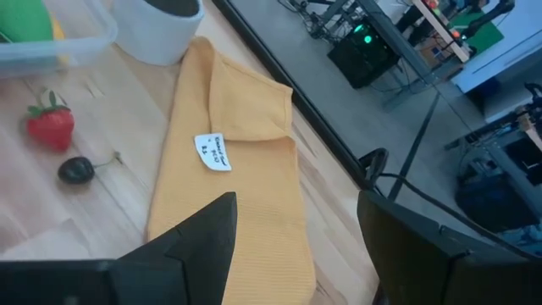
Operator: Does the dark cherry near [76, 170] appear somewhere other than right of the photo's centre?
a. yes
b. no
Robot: a
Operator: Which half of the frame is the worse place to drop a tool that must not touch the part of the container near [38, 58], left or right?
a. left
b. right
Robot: a
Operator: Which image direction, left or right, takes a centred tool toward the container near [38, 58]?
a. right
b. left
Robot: b
